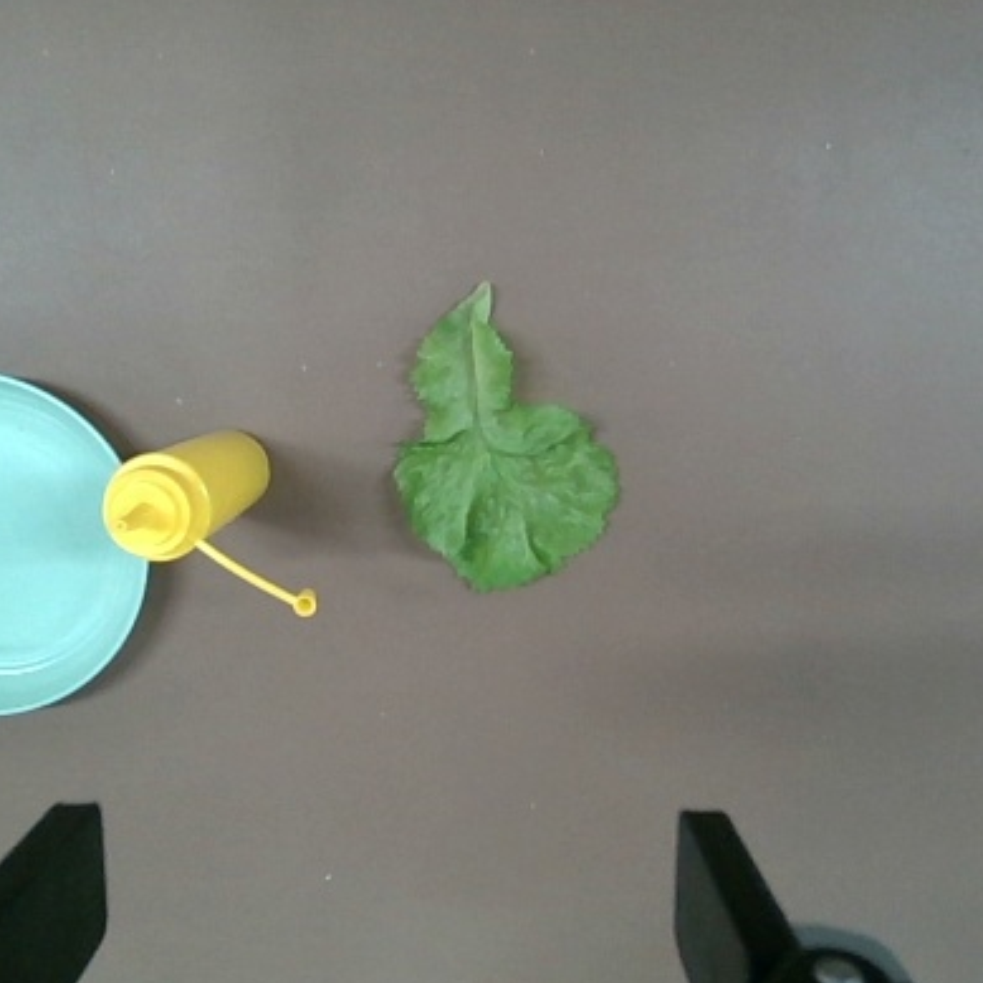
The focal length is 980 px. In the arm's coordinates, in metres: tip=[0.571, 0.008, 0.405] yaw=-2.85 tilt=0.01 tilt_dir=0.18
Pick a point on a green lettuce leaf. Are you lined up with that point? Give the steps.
Green lettuce leaf: pixel (511, 486)
Where the gripper would land: (442, 503)
Offset right in the picture ≈ 0.040 m
Offset up in the picture ≈ 0.008 m
Picture right, in the arm's axes = (cos(yaw), sin(yaw)) = (cos(-2.85), sin(-2.85)) = (-0.958, -0.287)
Picture up, in the arm's axes = (-sin(yaw), cos(yaw)) = (0.287, -0.958)
Move = offset right * picture right + offset up * picture up = 0.040 * (-0.958, -0.287) + 0.008 * (0.287, -0.958) = (-0.036, -0.019) m
Target = tip + move = (0.571, 0.008) + (-0.036, -0.019) = (0.535, -0.011) m
Distance to move = sqrt((-0.036)^2 + (-0.019)^2) = 0.041 m
Lined up (within 0.02 m)? 0.041 >= 0.02, so no
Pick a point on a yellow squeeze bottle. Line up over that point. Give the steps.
Yellow squeeze bottle: pixel (168, 499)
Where the gripper would land: (442, 503)
Offset right in the picture ≈ -0.112 m
Offset up in the picture ≈ 0.022 m
Picture right, in the arm's axes = (cos(yaw), sin(yaw)) = (cos(-2.85), sin(-2.85)) = (-0.958, -0.287)
Picture up, in the arm's axes = (-sin(yaw), cos(yaw)) = (0.287, -0.958)
Move = offset right * picture right + offset up * picture up = -0.112 * (-0.958, -0.287) + 0.022 * (0.287, -0.958) = (0.114, 0.011) m
Target = tip + move = (0.571, 0.008) + (0.114, 0.011) = (0.685, 0.019) m
Distance to move = sqrt(0.114^2 + 0.011^2) = 0.115 m
Lined up to begin with (within 0.02 m)? 0.115 >= 0.02, so no
